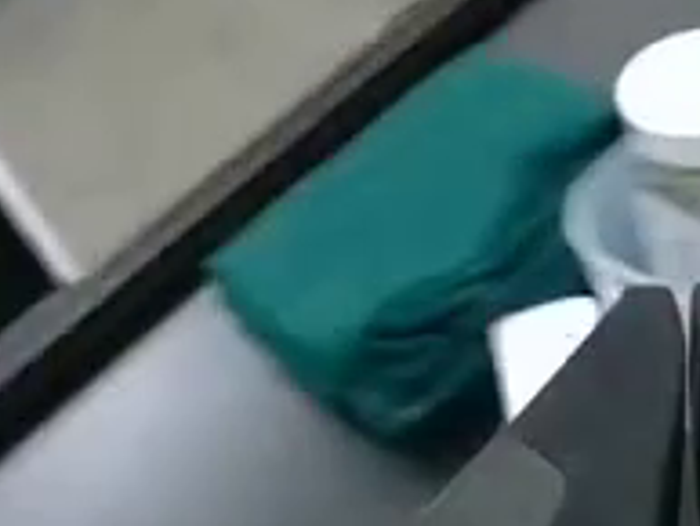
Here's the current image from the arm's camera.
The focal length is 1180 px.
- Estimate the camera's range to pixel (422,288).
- 15.6 in
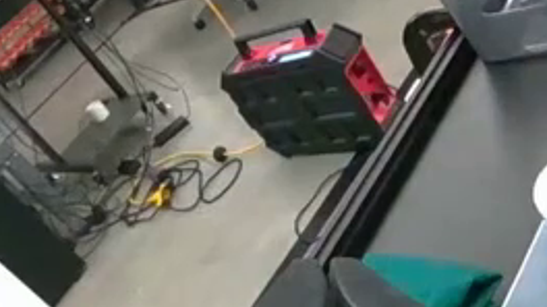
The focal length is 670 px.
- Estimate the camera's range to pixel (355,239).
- 20.2 in
